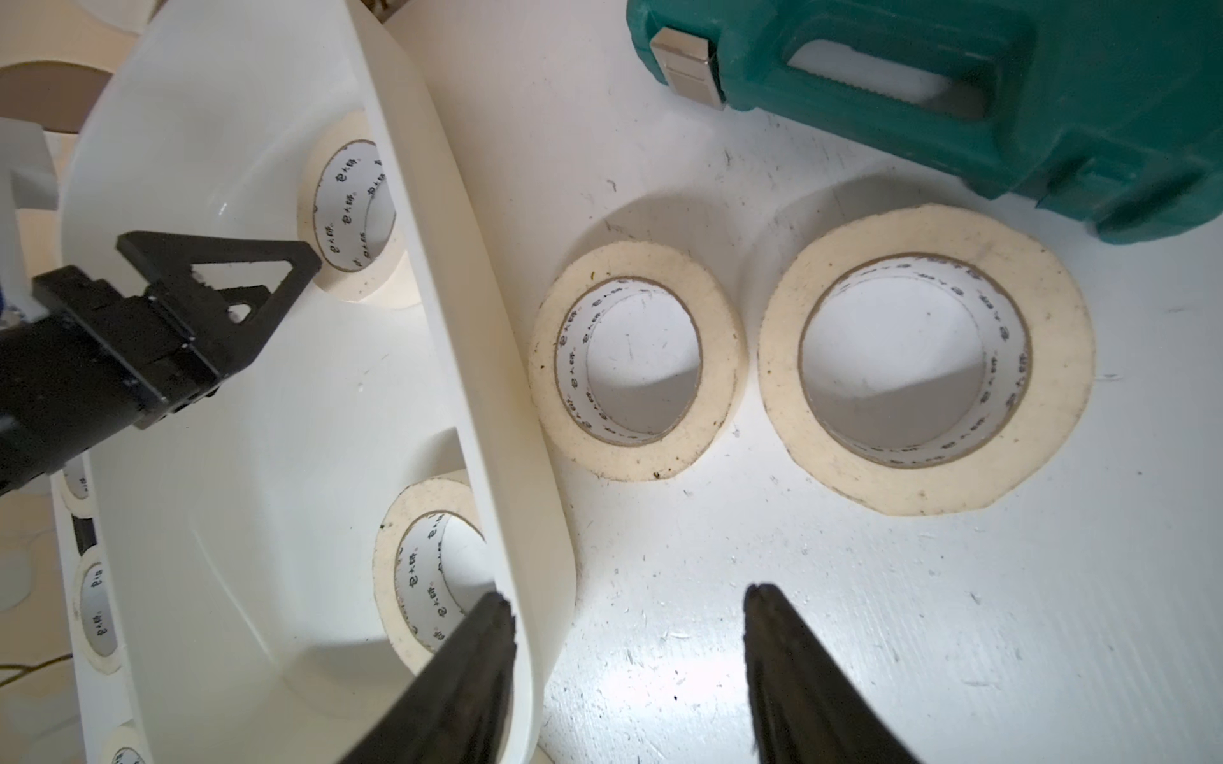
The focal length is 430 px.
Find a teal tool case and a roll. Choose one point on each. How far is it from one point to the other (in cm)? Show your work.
Teal tool case: pixel (1097, 134), depth ≈ 14.1 cm
Roll: pixel (626, 268), depth ≈ 21.6 cm
Gap across the image ≈ 15.6 cm
Depth gap = 21.6 - 14.1 = 7.5 cm
Straight-line distance = sqrt(gap across the image^2 + depth gap^2) = sqrt(15.6^2 + 7.5^2) = 17.3 cm
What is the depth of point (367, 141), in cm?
29.0
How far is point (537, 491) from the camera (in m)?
0.224
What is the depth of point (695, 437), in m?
0.203
